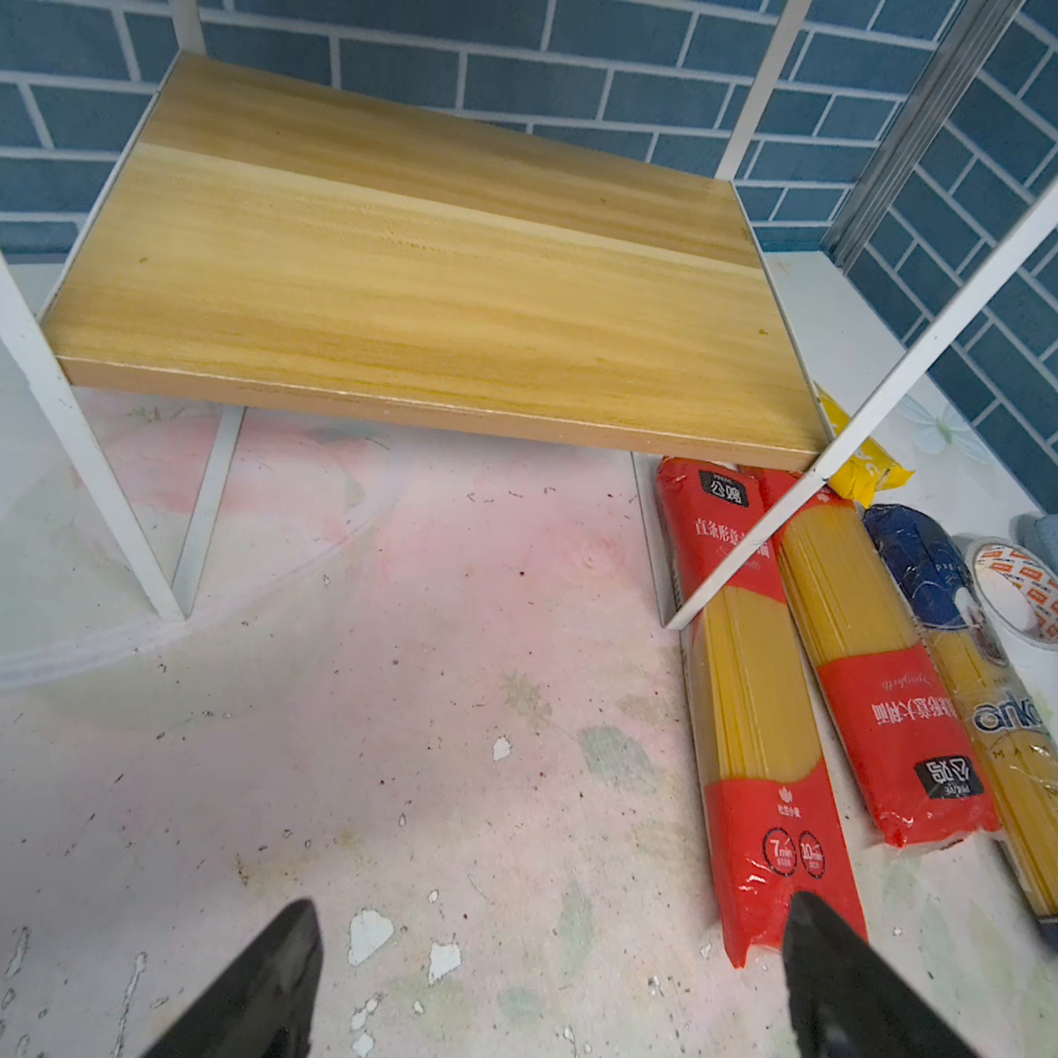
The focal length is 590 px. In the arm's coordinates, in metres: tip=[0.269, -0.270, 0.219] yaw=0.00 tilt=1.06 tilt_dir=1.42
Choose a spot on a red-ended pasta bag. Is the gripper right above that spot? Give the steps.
Red-ended pasta bag: at (885, 696)
Spot straight below the gripper: (432, 952)
Error right in the picture ≈ 0.254 m
Error up in the picture ≈ 0.122 m
Picture right, in the arm's axes = (cos(yaw), sin(yaw)) = (cos(0.00), sin(0.00)) = (1.000, 0.000)
Picture up, in the arm's axes = (-sin(yaw), cos(yaw)) = (0.000, 1.000)
Move = error right × picture right + error up × picture up = 0.254 × (1.000, 0.000) + 0.122 × (0.000, 1.000) = (0.254, 0.122) m
New position = tip + move = (0.269, -0.270) + (0.254, 0.122) = (0.523, -0.148) m
Length of the move = √(0.254² + 0.122²) = 0.282 m
Lined up (within 0.02 m)? 0.282 ≥ 0.02, so no
